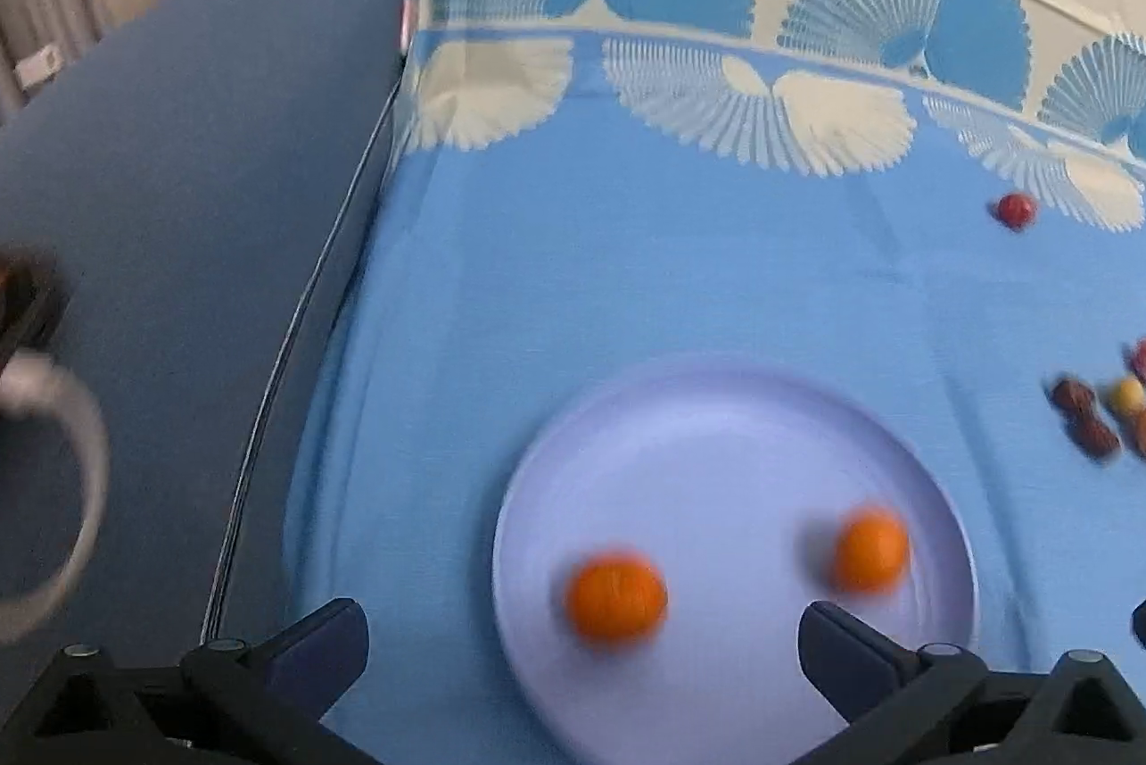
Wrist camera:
Toward the yellow-green fruit @ (1130,394): must the orange @ (614,592) shift left or right in the frame?
=> Right
in the photo, does the orange @ (614,592) have to go down or up to get to the yellow-green fruit @ (1130,394)?
=> Up
Does the orange @ (614,592) stay within the width that fits between gripper fingers opened to 3 inches? (yes/no)
=> Yes
